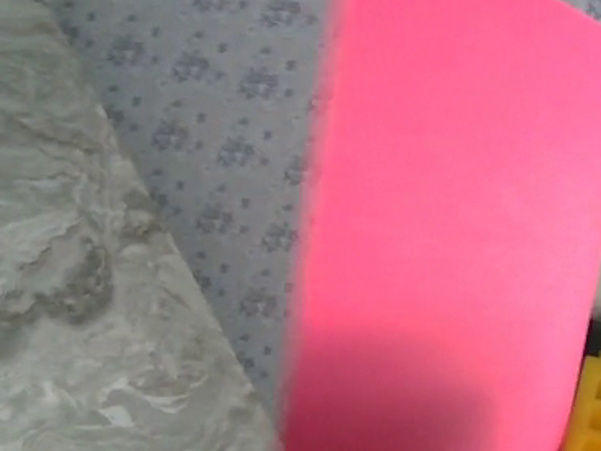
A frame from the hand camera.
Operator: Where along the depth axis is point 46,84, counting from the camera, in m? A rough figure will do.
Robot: 0.70 m
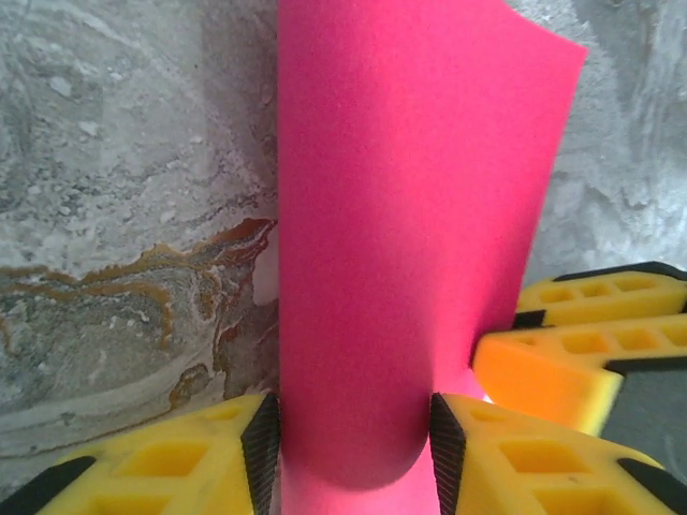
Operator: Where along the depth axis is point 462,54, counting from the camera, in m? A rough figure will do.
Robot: 0.09 m
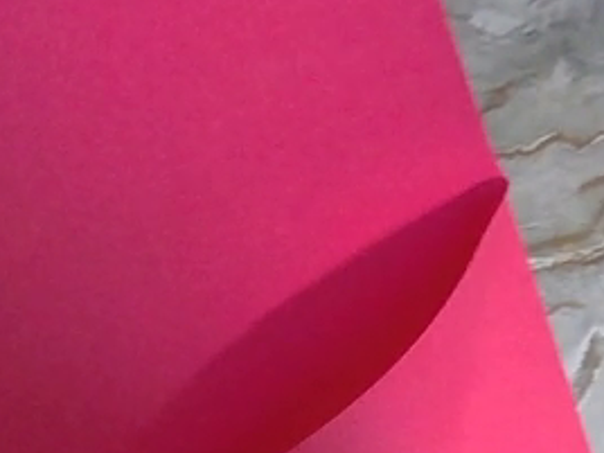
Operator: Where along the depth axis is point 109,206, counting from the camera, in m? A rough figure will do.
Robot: 0.10 m
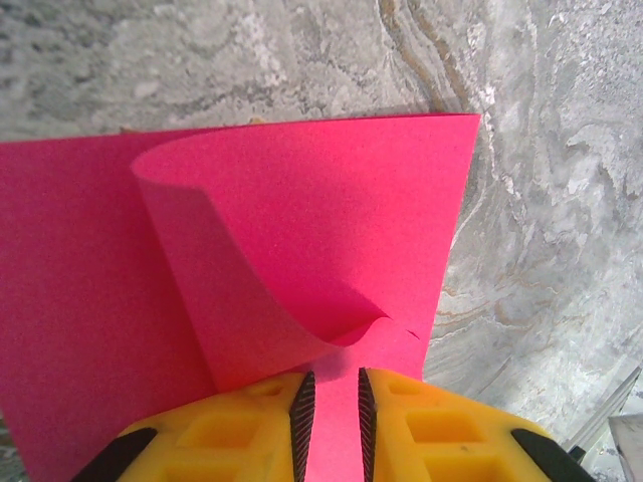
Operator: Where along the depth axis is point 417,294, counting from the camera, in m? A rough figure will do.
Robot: 0.10 m
